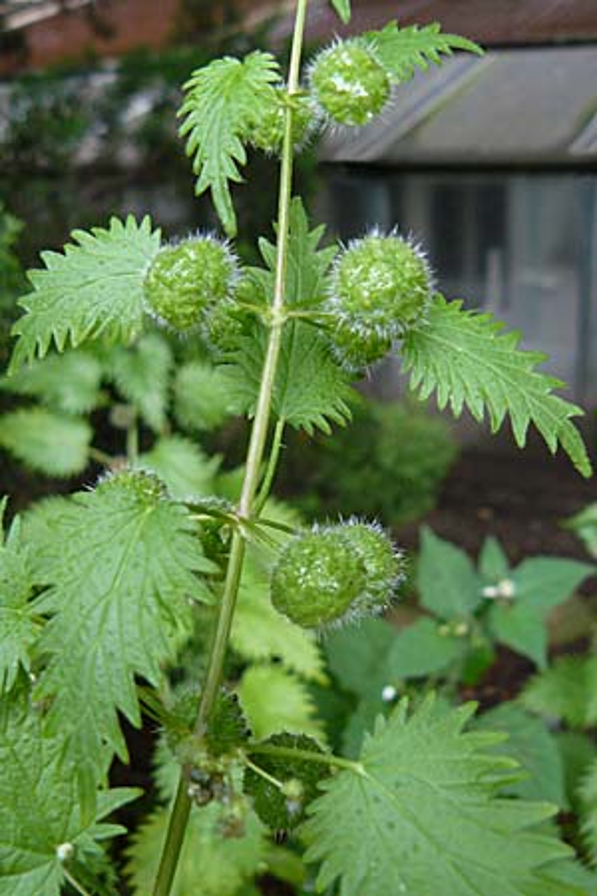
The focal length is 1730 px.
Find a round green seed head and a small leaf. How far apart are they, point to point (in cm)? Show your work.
Round green seed head: pixel (381, 287), depth ≈ 18.0 cm
Small leaf: pixel (223, 122), depth ≈ 18.6 cm
Offset in the image plane ≈ 2.5 cm
Depth offset = 18.6 - 18.0 = 0.6 cm
Straight-line distance = sqrt(offset in the image plane^2 + depth offset^2) = sqrt(2.5^2 + 0.6^2) = 2.6 cm
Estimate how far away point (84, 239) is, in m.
0.206
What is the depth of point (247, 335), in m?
0.201
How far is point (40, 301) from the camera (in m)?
0.201
